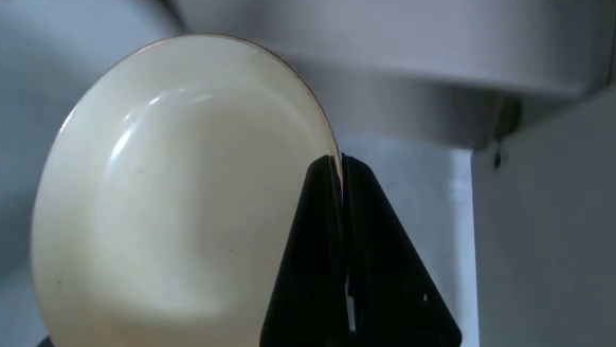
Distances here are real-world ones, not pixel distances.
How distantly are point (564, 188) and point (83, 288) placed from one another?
396 millimetres

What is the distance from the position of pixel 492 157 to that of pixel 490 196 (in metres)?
0.059

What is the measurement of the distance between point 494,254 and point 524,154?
0.573ft

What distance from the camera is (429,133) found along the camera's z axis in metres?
0.592

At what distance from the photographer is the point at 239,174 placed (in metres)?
0.161

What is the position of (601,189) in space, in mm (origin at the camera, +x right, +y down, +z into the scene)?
(244, 14, 282)

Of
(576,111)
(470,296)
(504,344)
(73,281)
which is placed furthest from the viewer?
(470,296)

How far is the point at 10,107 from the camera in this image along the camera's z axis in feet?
1.978

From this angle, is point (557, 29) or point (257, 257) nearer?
point (257, 257)

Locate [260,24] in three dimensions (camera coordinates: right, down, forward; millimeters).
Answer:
(-48, -153, 359)

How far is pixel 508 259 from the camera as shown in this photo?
0.462 meters

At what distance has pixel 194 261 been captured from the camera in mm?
160

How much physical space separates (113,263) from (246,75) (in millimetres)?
104

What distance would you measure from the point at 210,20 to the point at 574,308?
462 mm

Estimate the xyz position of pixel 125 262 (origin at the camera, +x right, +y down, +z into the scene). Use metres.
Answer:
(-0.083, 0.041, 0.158)

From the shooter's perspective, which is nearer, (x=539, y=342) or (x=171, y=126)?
(x=171, y=126)

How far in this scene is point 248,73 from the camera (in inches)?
6.19

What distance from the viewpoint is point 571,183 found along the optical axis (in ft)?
1.064

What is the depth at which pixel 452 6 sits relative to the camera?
0.334 m

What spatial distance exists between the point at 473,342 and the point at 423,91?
494mm

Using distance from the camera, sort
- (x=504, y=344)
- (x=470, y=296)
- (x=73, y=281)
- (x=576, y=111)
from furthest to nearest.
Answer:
1. (x=470, y=296)
2. (x=504, y=344)
3. (x=576, y=111)
4. (x=73, y=281)

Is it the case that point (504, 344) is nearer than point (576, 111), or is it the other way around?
point (576, 111)

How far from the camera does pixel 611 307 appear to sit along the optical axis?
27.7 centimetres
